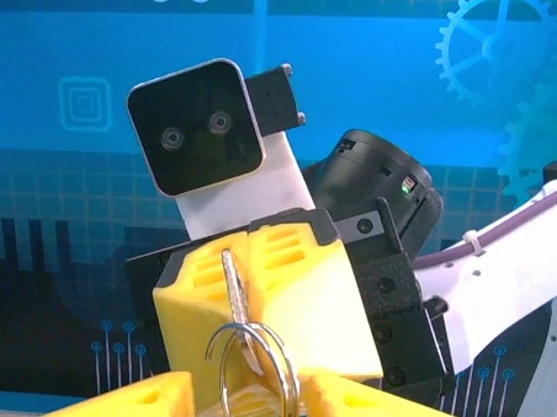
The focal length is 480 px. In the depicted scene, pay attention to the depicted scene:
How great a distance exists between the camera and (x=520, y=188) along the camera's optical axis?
688 mm

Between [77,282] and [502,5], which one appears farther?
[77,282]

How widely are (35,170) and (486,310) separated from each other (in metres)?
0.63

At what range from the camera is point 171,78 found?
164 millimetres

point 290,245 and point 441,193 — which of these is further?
point 441,193

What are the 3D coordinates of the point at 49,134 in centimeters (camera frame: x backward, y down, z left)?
(-67.3, -10.7, 33.1)

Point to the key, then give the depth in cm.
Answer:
(234,287), 10.5 cm

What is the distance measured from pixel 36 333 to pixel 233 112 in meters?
0.73

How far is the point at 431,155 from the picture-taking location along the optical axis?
2.222 feet

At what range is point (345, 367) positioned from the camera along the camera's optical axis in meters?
0.10

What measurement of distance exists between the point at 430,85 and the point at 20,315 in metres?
0.71

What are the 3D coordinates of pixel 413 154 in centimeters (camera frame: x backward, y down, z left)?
(-67.7, -7.4, -18.4)

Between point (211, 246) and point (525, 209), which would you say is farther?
point (525, 209)

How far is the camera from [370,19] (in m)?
0.64

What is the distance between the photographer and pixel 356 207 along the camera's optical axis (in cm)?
18.7

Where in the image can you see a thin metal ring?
(258,375)

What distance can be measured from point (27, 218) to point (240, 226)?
0.63 m

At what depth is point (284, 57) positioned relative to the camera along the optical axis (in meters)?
0.65

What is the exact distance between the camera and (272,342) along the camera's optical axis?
0.299ft
